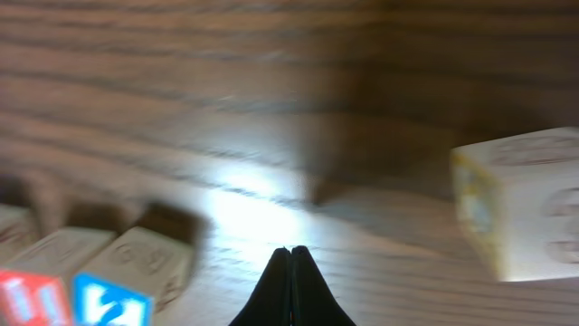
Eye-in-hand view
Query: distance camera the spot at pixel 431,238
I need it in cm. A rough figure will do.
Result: 10 cm
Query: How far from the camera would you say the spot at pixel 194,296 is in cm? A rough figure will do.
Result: 14 cm
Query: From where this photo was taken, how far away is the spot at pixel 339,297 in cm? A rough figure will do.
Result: 12 cm
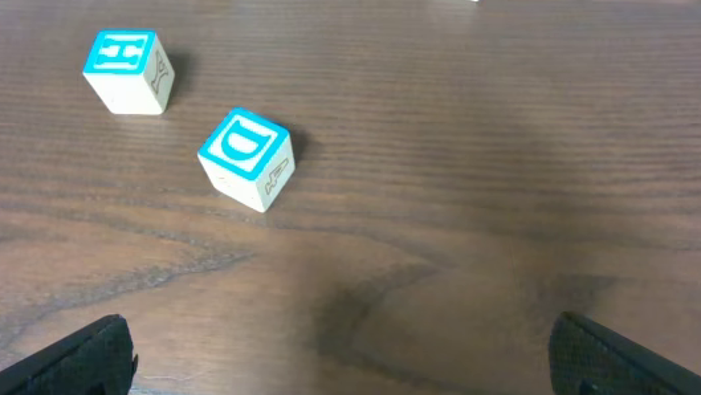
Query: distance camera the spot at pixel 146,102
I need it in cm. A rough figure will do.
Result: 21 cm
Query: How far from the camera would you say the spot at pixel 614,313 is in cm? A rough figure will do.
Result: 18 cm
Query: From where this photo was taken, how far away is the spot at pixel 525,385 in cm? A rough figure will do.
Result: 17 cm
